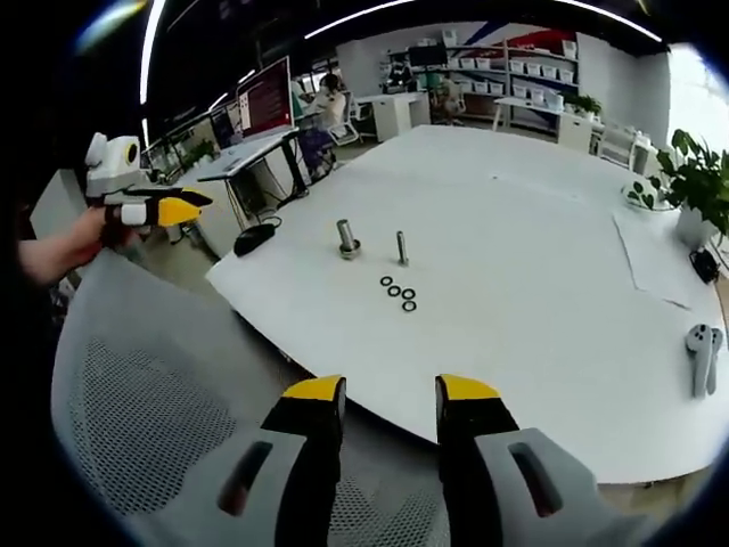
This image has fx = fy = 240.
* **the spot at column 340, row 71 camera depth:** 425 cm
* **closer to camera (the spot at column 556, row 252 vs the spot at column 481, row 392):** the spot at column 481, row 392
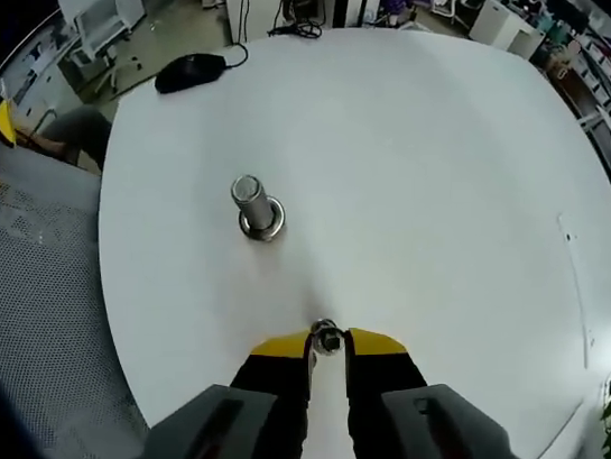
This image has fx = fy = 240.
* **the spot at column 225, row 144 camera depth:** 23 cm
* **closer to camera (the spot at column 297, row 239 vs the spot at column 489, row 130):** the spot at column 297, row 239
